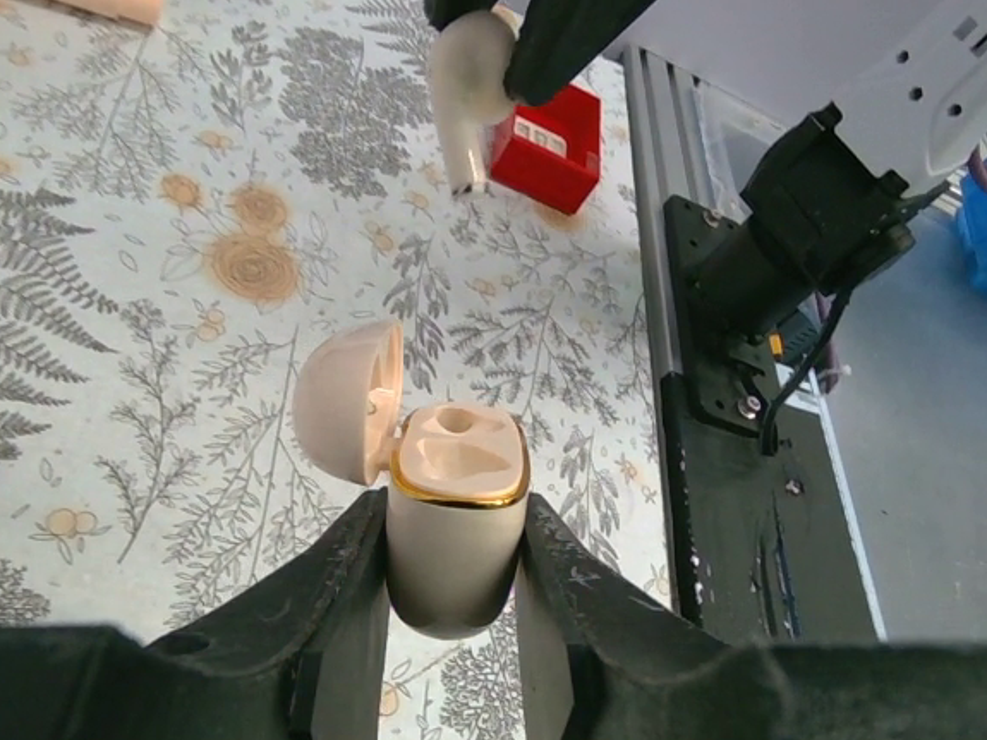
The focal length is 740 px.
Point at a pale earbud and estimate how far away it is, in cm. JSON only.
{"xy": [471, 52], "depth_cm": 11.9}
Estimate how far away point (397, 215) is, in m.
0.424
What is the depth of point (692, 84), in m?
0.681
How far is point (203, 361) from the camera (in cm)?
32.4
